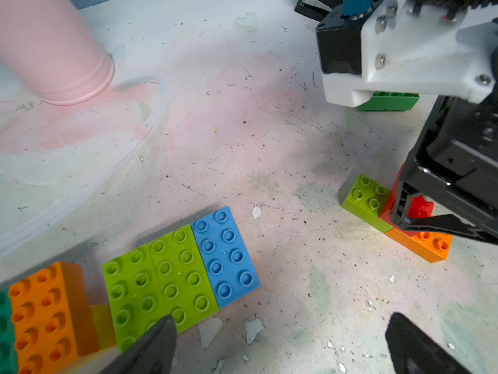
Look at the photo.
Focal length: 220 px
From the fingertips, the distance to the orange brick at (x=422, y=243) comes to 6 in.
